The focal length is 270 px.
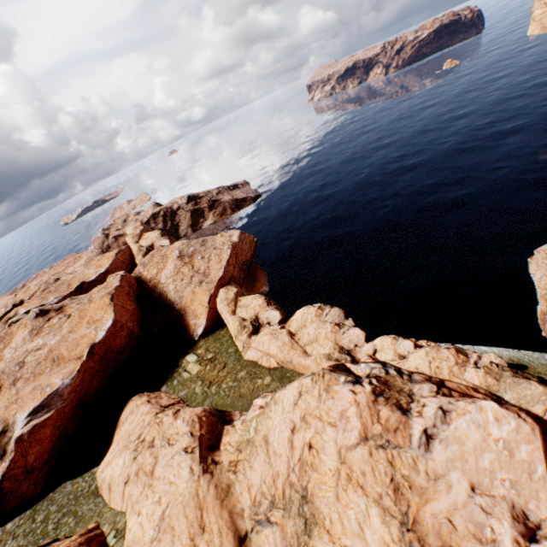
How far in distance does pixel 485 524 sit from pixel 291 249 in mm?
45347

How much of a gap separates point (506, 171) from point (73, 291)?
87679 mm

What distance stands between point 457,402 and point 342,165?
73.5 m

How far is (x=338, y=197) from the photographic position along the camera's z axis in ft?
212

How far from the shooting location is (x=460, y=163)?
55.2 m

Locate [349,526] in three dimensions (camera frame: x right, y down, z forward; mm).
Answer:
(4386, 14695, 15859)

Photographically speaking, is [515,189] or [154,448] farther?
[515,189]

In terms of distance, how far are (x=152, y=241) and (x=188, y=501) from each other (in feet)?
207

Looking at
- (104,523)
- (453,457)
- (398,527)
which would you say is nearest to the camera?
(398,527)

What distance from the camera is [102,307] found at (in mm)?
41625

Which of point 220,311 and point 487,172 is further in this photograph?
point 487,172

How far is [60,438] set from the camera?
29.7 metres

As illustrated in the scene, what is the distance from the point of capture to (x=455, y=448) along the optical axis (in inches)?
648

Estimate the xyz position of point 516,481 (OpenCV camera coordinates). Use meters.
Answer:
(13.79, 11.80, 15.51)

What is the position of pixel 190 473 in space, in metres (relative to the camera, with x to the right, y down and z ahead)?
(-6.48, 15.52, 21.27)

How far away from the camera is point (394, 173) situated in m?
62.8

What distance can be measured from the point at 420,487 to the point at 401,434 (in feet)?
8.93

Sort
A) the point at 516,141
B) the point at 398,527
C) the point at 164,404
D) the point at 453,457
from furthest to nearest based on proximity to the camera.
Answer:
1. the point at 516,141
2. the point at 164,404
3. the point at 453,457
4. the point at 398,527

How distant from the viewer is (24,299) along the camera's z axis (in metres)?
65.3

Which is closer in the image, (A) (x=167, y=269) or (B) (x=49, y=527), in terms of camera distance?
(B) (x=49, y=527)

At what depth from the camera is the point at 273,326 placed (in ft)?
125

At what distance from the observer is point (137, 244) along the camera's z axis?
7106cm

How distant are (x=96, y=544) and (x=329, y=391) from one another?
2007 centimetres
